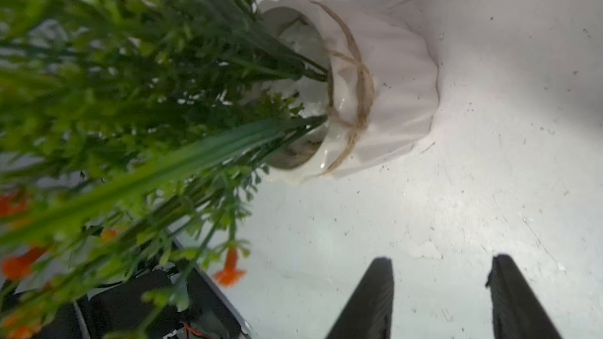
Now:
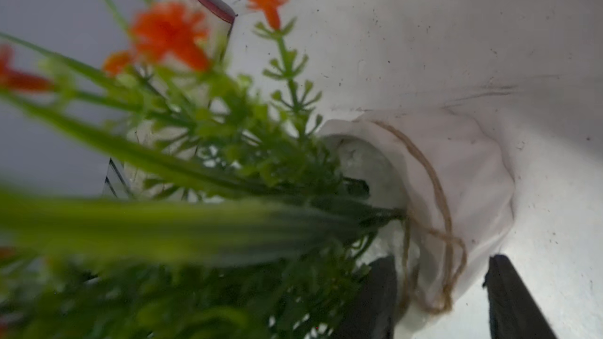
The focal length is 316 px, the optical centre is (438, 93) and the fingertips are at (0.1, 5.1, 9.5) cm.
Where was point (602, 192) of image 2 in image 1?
[503, 60]
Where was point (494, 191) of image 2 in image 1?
[412, 63]
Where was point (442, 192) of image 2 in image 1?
[354, 42]
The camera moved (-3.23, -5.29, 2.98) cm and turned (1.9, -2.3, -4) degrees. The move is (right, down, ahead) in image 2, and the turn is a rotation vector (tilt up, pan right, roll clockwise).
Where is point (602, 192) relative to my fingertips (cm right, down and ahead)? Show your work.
In image 1: (503, 60)
Lens distortion: small, but non-square pixels can throw off triangulation
Estimated depth ≈ 15.1 cm
Right of the camera ≈ 7.8 cm
Down from the camera ≈ 4.4 cm
From the fingertips = (right, down, depth) - fingertips = (7.8, 4.4, 15.1) - (0.1, 5.1, 9.5) = (7.7, -0.7, 5.6) cm
If I closed now, would that point be between the fingertips? no
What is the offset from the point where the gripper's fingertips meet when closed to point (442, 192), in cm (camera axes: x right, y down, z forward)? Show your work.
In image 1: (354, 42)
Lens distortion: small
Without the rotation = (354, 42) rotated by (-1.9, 2.3, 4) degrees = (371, 48)
Shift in y = 48 - 192 = -144 px
Pixels from centre = 48 - 93 = -45 px
Depth = (focal length × move down - pixels from centre × move ahead) / shift = (316 × (-5.29) - (-45) × 2.98) / (-144) = (-1671.64 - (-134.1)) / (-144) = -1537.54 / (-144) = 10.7 cm
Right of the camera ≈ 0.1 cm
Down from the camera ≈ 3.1 cm
From the fingertips = (right, down, depth) - fingertips = (0.1, 3.1, 10.7) - (0.1, 5.1, 9.5) = (0.0, -2.0, 1.2) cm
If I closed now, would that point be between the fingertips? no
